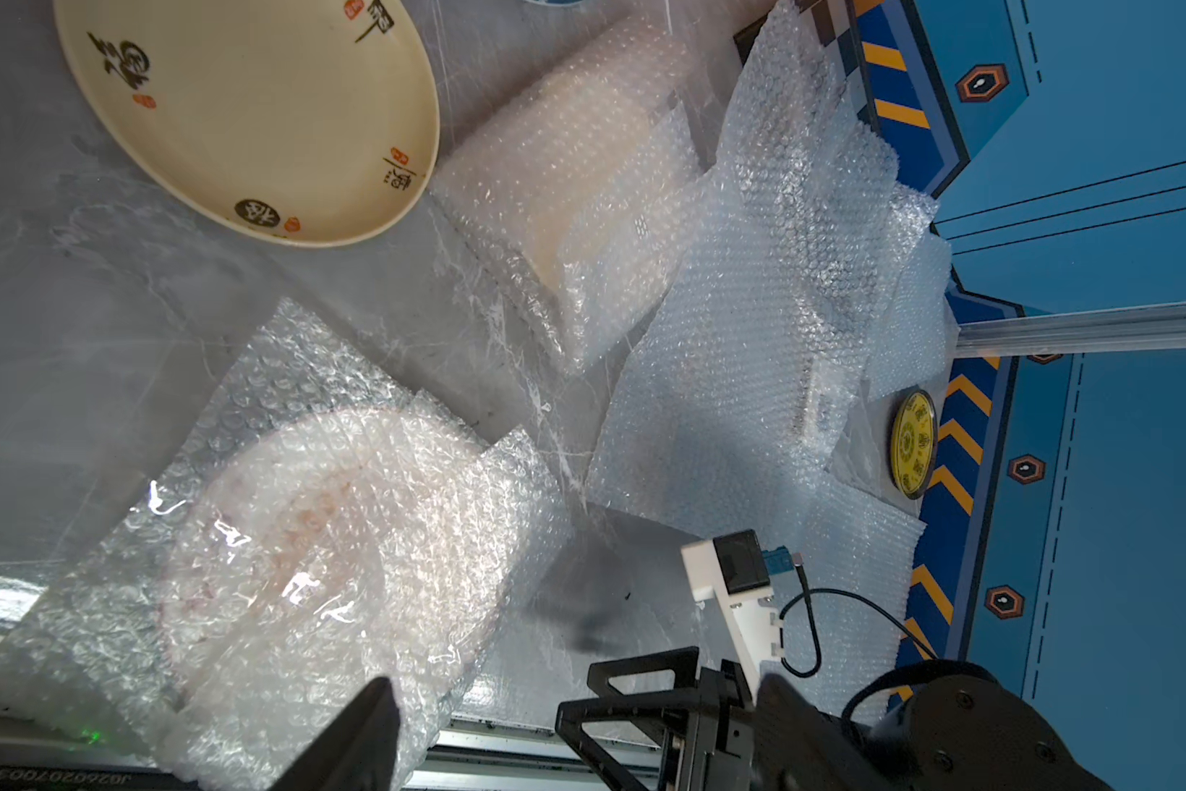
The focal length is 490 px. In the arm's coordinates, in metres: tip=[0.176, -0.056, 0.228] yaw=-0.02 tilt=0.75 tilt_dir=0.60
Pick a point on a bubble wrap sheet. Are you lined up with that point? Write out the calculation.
Bubble wrap sheet: at (327, 547)
Where the gripper would land if lowered straight down: (354, 513)
Error right in the image: about -0.014 m
Error up in the image: about -0.013 m
Image right, in the arm's axes = (cos(yaw), sin(yaw)) = (cos(-0.02), sin(-0.02)) = (1.000, -0.020)
Image up, in the arm's axes = (-sin(yaw), cos(yaw)) = (0.020, 1.000)
Move = error right * image right + error up * image up = -0.014 * (1.000, -0.020) + (-0.013) * (0.020, 1.000) = (-0.014, -0.013) m
Target = tip + move = (0.176, -0.056) + (-0.014, -0.013) = (0.162, -0.069) m
Distance to move = sqrt((-0.014)^2 + (-0.013)^2) = 0.019 m
Lined up (within 0.02 m)? 0.019 < 0.02, so yes
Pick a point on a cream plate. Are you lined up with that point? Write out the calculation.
Cream plate: at (270, 103)
Where the gripper would land if lowered straight down: (354, 513)
Error right in the image: about -0.028 m
Error up in the image: about 0.189 m
Image right, in the arm's axes = (cos(yaw), sin(yaw)) = (cos(-0.02), sin(-0.02)) = (1.000, -0.020)
Image up, in the arm's axes = (-sin(yaw), cos(yaw)) = (0.020, 1.000)
Move = error right * image right + error up * image up = -0.028 * (1.000, -0.020) + 0.189 * (0.020, 1.000) = (-0.024, 0.190) m
Target = tip + move = (0.176, -0.056) + (-0.024, 0.190) = (0.152, 0.134) m
Distance to move = sqrt((-0.024)^2 + 0.190^2) = 0.192 m
Lined up (within 0.02 m)? 0.192 >= 0.02, so no
